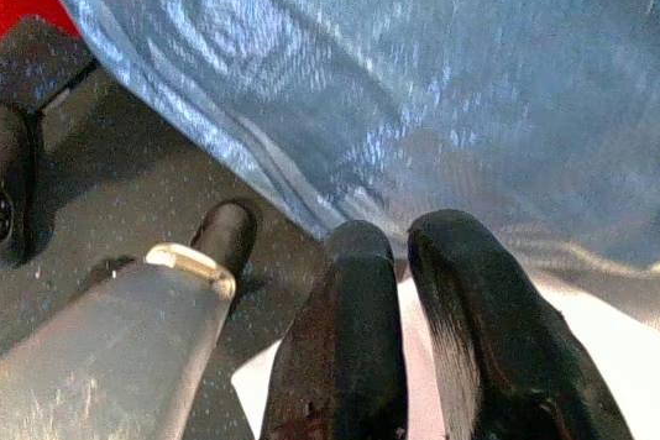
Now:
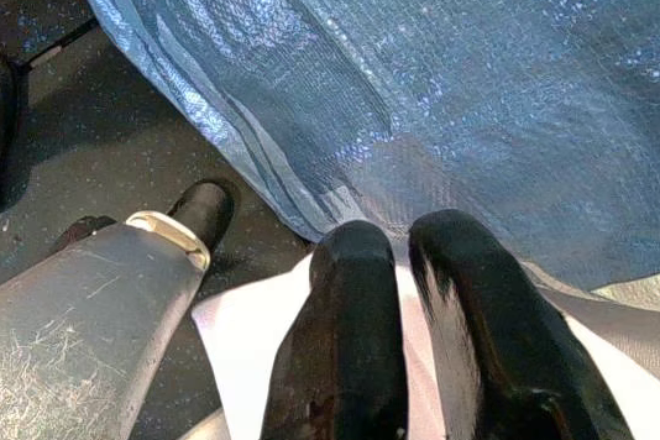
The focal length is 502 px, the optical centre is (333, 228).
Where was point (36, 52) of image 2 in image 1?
[46, 99]
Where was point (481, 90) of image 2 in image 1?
[494, 64]
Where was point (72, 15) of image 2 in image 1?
[75, 56]
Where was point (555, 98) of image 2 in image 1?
[579, 58]
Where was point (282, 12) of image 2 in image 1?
[269, 14]
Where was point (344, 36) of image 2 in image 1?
[337, 28]
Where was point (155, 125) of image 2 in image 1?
[168, 153]
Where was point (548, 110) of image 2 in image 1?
[572, 74]
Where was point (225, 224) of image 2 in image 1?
[250, 243]
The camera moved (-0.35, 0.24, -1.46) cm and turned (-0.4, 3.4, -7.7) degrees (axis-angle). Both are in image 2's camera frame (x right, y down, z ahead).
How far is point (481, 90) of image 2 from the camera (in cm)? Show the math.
In image 1: (494, 64)
Lens distortion: small
Corrected for the turn = (494, 64) rotated by (0.4, -3.4, 7.7) degrees = (482, 84)
Disparity in y = 84 - 90 = -6 px, too small to triangulate
Estimated depth ≈ 15.6 cm
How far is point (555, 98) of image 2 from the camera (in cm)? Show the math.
In image 1: (579, 58)
Lens distortion: small
Corrected for the turn = (579, 58) rotated by (0.4, -3.4, 7.7) degrees = (564, 91)
Disparity in x = 564 - 555 = 9 px, too small to triangulate
Estimated depth ≈ 14.3 cm
